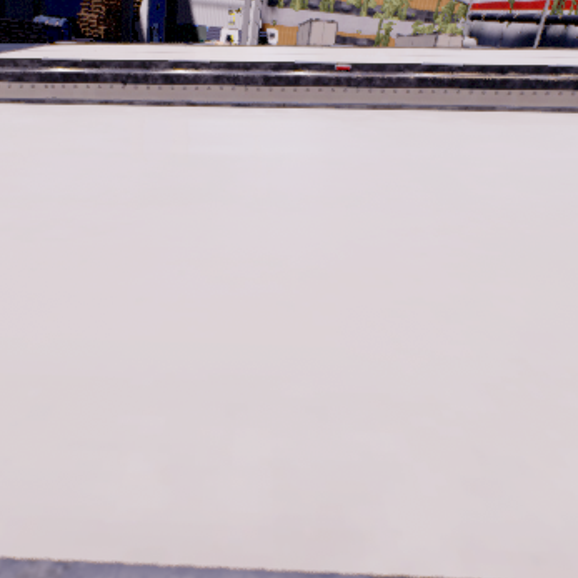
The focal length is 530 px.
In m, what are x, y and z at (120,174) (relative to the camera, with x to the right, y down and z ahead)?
(-0.55, -0.38, 1.65)

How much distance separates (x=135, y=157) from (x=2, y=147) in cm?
55

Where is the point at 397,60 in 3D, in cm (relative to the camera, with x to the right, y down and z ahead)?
(113, -243, 546)

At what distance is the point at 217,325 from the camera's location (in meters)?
0.92

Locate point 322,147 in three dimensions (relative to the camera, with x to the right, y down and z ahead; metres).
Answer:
(0.13, -0.56, 2.05)

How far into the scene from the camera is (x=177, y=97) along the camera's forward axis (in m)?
4.95

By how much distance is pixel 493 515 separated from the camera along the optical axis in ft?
2.08

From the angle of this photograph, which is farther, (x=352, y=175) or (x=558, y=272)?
(x=352, y=175)

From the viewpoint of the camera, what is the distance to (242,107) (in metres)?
2.79

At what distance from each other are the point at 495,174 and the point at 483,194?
0.80ft

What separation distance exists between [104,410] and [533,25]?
72.7 metres

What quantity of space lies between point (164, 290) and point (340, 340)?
1.14 ft

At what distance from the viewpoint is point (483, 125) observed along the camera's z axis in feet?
8.29

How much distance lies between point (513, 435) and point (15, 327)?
0.76 meters

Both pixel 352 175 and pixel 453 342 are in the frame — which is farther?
pixel 352 175

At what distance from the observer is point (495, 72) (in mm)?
5046

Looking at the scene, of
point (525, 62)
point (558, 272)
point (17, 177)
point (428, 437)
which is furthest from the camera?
point (525, 62)

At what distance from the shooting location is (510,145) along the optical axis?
2.18 meters

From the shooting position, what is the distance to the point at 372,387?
0.80 m

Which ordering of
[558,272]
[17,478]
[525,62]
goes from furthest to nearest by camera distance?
[525,62] > [558,272] > [17,478]

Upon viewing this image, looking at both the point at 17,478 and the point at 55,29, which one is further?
the point at 55,29

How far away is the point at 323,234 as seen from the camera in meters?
1.29

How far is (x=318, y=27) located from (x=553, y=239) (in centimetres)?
5295
